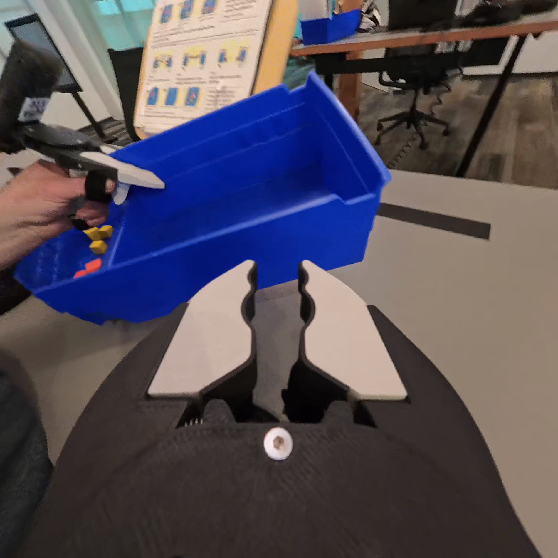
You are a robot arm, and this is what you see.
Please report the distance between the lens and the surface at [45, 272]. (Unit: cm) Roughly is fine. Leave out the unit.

38

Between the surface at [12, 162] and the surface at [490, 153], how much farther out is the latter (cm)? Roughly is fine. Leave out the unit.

73

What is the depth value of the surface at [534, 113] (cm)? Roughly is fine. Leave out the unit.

227

